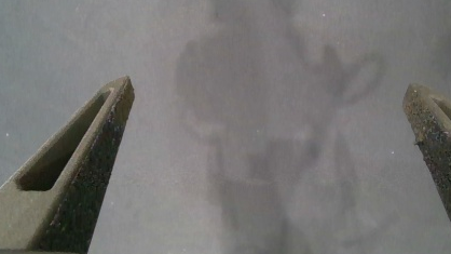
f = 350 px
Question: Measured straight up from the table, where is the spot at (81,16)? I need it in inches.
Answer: 0.0 in.

